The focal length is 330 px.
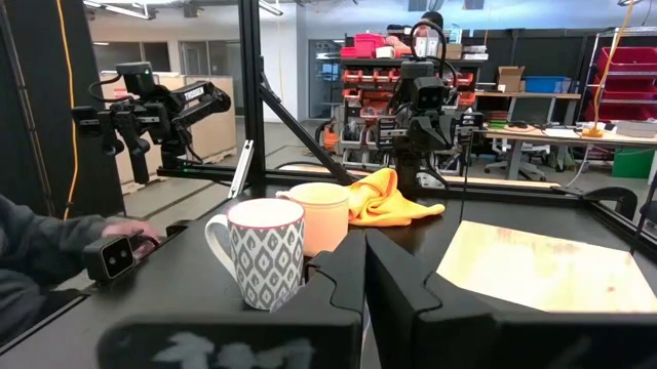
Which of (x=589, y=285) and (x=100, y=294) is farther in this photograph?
(x=100, y=294)

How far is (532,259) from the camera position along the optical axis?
0.40 metres

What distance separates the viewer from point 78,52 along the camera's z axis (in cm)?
216.0

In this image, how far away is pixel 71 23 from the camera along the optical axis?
210.4 cm

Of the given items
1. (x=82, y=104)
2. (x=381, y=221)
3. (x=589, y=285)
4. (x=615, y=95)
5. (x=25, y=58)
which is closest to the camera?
(x=589, y=285)

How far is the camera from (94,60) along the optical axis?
7.446 ft

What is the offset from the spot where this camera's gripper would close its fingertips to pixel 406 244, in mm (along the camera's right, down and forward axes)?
(109, 72, 411)

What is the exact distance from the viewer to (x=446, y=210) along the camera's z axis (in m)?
0.66

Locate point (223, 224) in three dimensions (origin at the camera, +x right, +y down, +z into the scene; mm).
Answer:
(-115, 42, 363)

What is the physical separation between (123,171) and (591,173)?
4792 mm

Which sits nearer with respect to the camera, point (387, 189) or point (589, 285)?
point (589, 285)

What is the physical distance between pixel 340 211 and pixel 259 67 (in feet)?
1.47

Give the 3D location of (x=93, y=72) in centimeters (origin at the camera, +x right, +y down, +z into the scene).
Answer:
(-161.8, -78.7, 226.8)

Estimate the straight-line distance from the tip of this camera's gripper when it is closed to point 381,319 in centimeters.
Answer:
3.1

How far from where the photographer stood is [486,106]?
3.64 metres

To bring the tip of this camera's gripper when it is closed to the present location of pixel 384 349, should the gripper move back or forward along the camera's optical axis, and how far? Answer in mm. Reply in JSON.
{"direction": "back", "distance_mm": 28}

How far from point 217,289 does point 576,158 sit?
4.53 metres

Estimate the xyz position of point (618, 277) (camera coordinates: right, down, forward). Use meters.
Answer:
(0.316, 0.099, 0.361)

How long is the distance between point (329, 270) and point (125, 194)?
3.43 m

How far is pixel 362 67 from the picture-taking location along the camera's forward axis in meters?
2.27

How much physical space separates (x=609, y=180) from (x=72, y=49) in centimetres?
483.1

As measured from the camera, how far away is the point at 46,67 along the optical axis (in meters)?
2.01

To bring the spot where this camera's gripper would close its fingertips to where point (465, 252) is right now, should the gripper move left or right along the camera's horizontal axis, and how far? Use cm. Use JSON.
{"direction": "right", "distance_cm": 15.8}

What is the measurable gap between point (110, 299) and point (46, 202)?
2326mm

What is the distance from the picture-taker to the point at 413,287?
67 millimetres

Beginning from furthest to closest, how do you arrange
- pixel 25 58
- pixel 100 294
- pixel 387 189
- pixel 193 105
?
pixel 25 58
pixel 193 105
pixel 387 189
pixel 100 294

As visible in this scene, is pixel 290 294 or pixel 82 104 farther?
pixel 82 104
